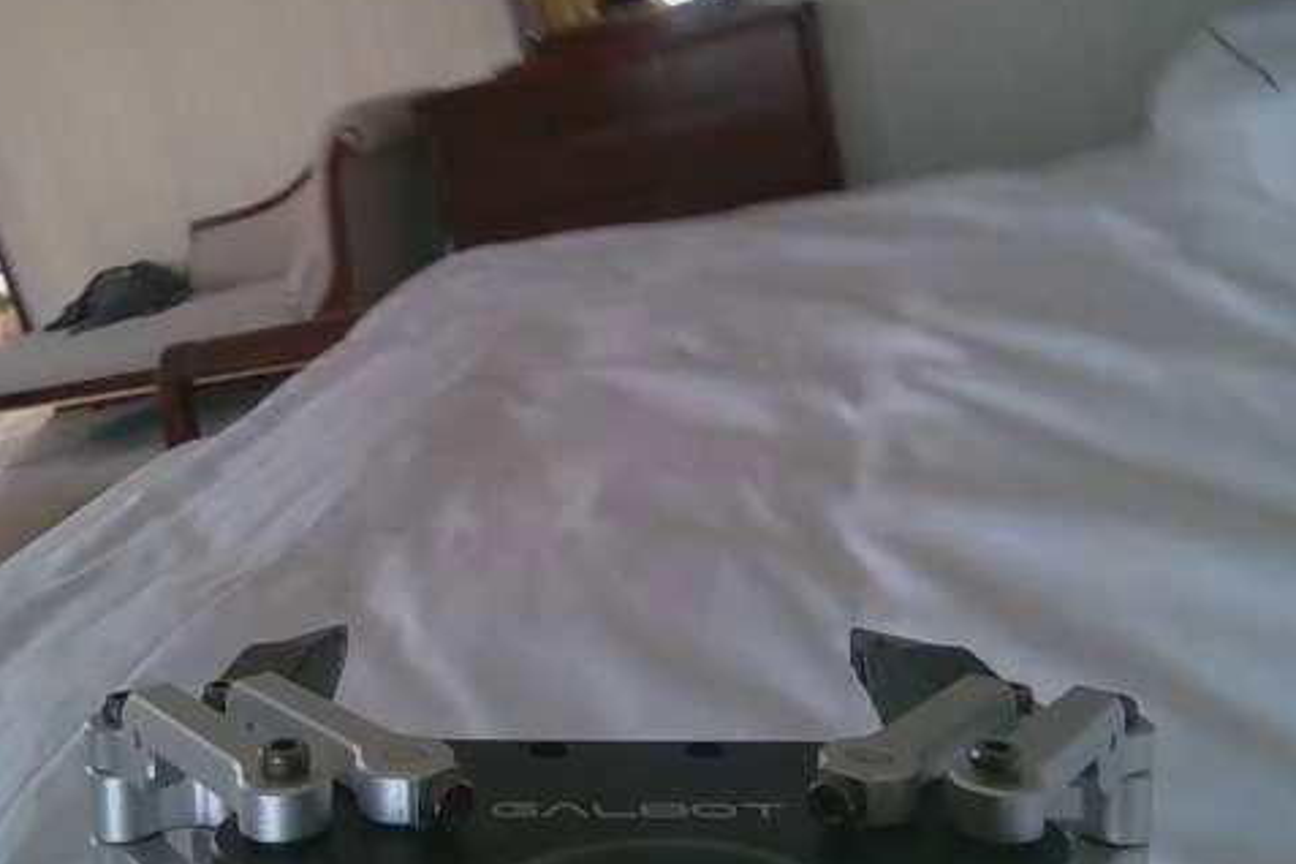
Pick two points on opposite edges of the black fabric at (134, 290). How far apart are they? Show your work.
Real size ≈ 42.0 cm
Edge pixels: (67, 307), (183, 278)
Size in pixels = √((183 − 67)² + (307 − 278)²) = 120 px
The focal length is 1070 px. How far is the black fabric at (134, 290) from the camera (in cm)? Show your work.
Distance = focal length × real size ÷ size in pixels = 1070 × 42.0 ÷ 120 = 374.5 cm
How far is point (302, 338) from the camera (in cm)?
176.0
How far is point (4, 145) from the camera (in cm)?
409.8
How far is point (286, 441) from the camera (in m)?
0.986
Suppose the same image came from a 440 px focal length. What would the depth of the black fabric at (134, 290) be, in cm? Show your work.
Distance = focal length × real size ÷ size in pixels = 440 × 42.0 ÷ 120 = 154.0 cm
